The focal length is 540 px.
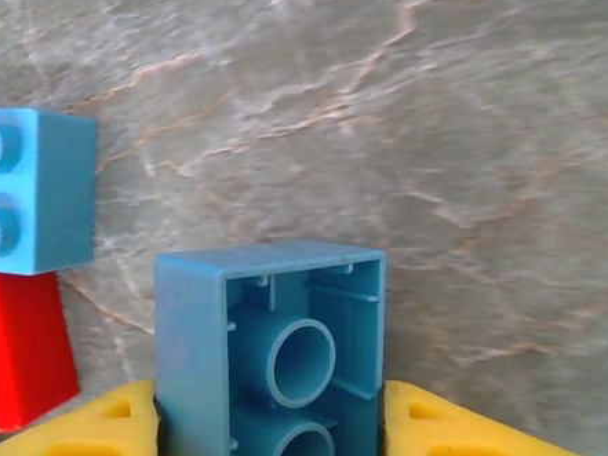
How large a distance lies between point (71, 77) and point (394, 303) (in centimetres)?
8.4

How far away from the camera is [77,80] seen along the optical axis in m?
0.115

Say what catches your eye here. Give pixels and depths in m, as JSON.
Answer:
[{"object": "light blue lego", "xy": [269, 340], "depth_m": 0.075}]

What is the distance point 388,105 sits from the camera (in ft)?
0.330

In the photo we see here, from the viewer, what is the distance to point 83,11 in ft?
0.374

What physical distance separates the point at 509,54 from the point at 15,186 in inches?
3.66

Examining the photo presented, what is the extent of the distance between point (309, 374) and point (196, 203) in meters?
0.046

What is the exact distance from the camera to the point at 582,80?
93 mm

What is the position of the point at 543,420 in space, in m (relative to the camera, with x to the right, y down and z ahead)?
(0.042, 0.034, 0.098)

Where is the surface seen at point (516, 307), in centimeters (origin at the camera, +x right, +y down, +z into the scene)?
(3.8, 1.4, 9.8)

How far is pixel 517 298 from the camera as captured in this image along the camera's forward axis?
98 mm

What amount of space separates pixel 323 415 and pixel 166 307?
3.1cm

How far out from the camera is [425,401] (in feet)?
0.273

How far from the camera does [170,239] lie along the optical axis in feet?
0.369

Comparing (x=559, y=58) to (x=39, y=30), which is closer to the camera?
(x=559, y=58)

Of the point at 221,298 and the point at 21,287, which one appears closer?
the point at 221,298

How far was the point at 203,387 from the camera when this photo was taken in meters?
0.072

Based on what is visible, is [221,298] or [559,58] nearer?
[221,298]
